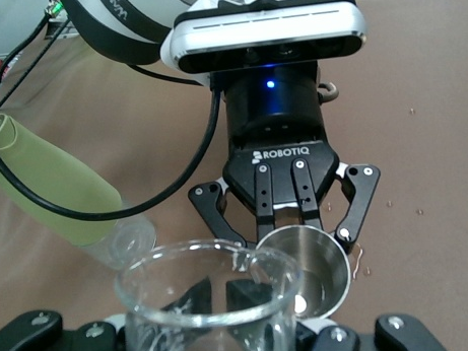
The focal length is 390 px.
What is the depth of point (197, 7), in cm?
25.1
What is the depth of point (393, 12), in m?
0.600
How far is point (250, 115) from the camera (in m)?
0.245
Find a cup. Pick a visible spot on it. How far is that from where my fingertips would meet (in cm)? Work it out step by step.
Where the fingertips would meet: pixel (227, 296), depth ≈ 16.4 cm
Cup: pixel (211, 322), depth ≈ 10.4 cm
Forward = object depth − fingertip depth = 10.4 − 16.4 = -6.0 cm
Right of the fingertips ≈ 0.0 cm
Down from the fingertips ≈ -1.5 cm
Distance = √(forward² + right² + down²) = √((-6.0)² + 0.0² + (-1.5)²) = 6.2 cm
